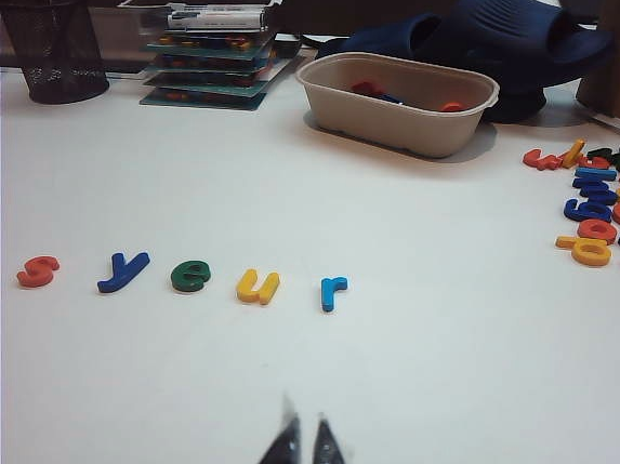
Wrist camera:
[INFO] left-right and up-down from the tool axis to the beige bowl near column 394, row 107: 3.7 centimetres right, 4.2 centimetres down
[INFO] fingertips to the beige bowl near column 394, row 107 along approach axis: 35.1 centimetres
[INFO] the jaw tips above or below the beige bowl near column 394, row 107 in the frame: below
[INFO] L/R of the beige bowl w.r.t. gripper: right
